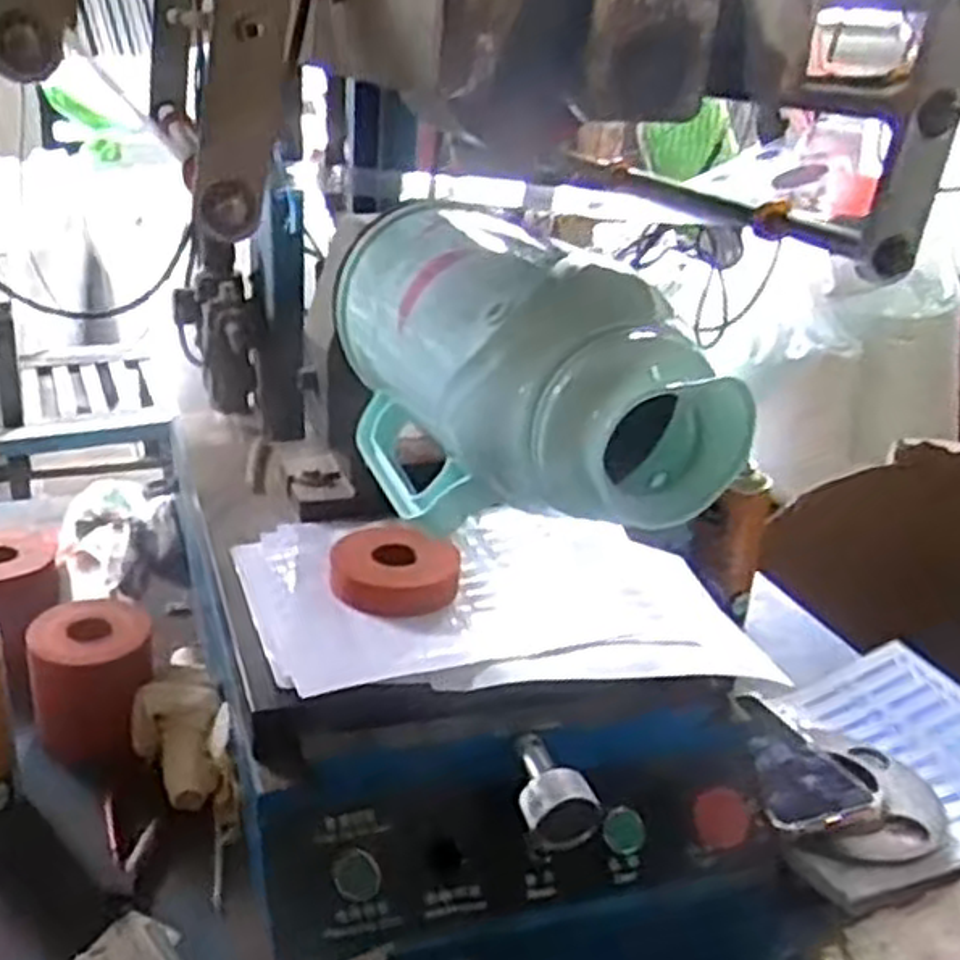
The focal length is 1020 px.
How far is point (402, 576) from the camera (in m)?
0.765
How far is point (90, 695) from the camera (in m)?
0.797
